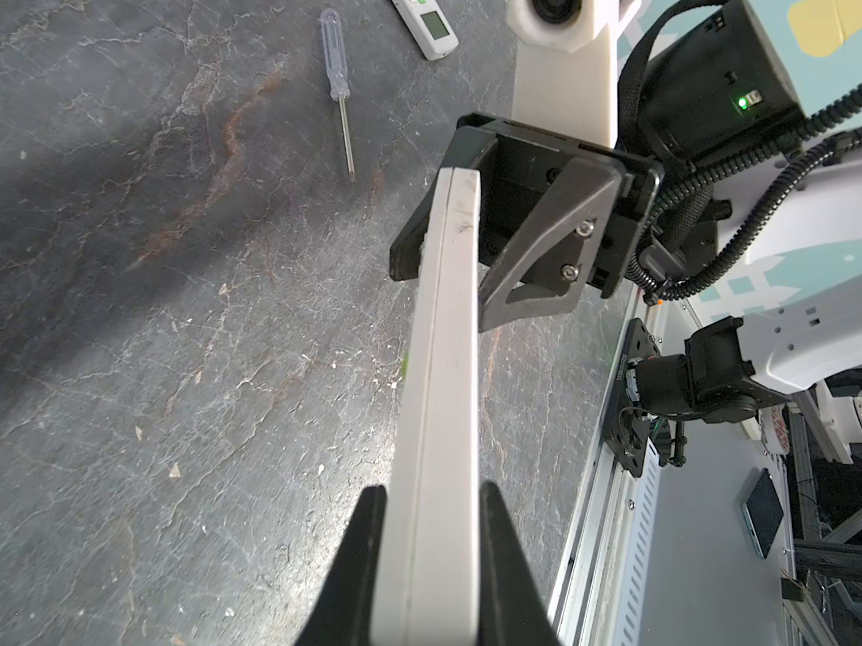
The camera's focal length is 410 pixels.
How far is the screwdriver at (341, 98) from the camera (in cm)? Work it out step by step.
Actual size ≈ 13.8 cm
Edges: (327, 8), (353, 175)
Size in pixels = √((353 − 327)² + (175 − 8)²) = 169 px
Distance = focal length × actual size / size in pixels = 410 × 13.8 / 169 = 33.5 cm
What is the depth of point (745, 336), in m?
0.400
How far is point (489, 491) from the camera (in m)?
0.089
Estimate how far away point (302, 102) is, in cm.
31.1
